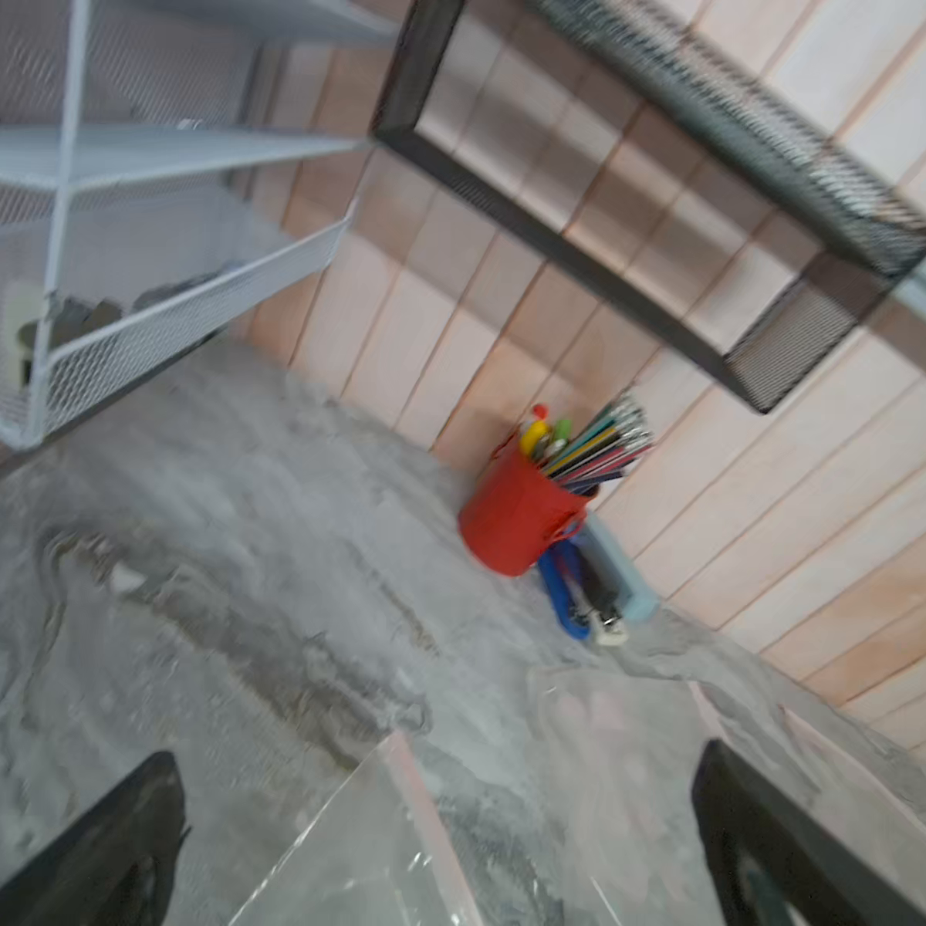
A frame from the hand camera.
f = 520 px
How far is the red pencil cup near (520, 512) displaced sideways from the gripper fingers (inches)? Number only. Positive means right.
2.9

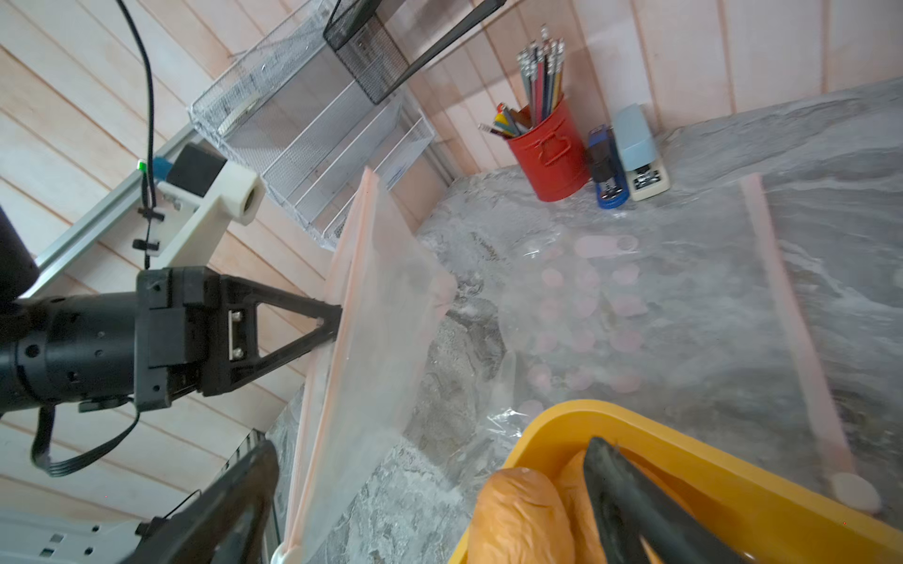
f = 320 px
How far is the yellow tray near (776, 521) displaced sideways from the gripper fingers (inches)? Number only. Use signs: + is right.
6.6

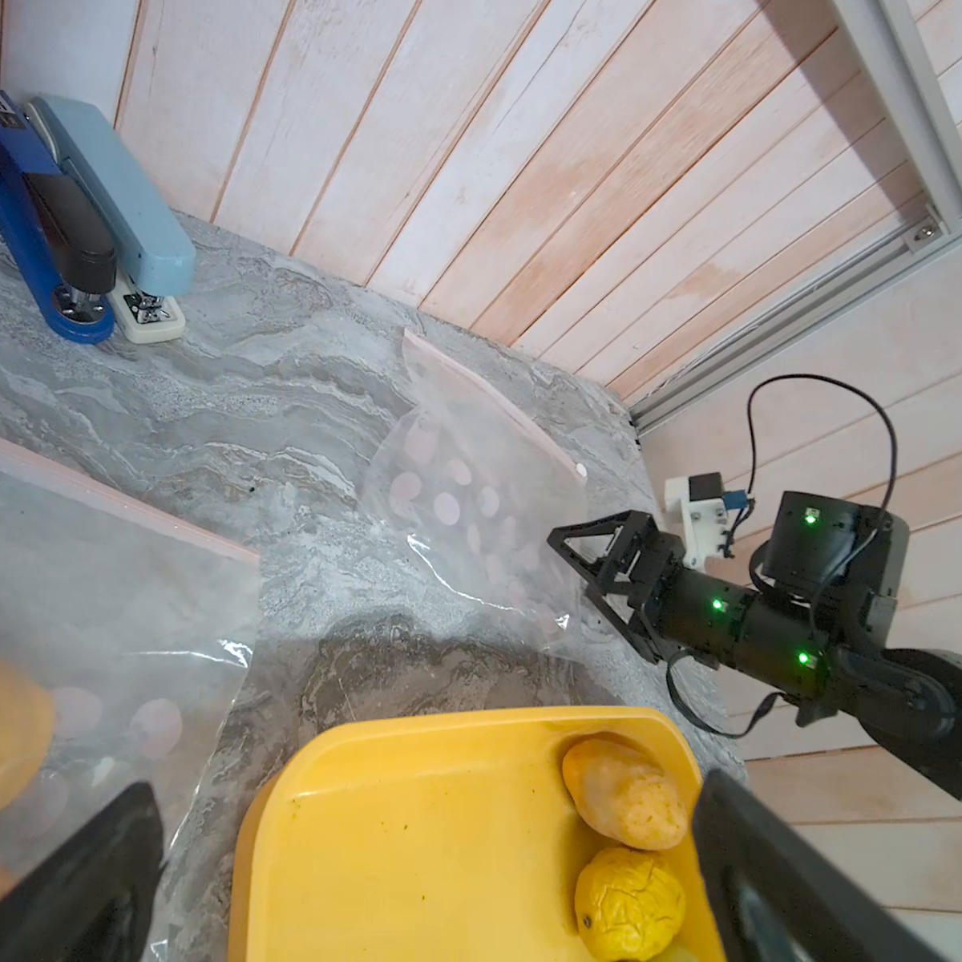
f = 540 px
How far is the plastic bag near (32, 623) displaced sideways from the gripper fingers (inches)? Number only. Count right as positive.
-7.5

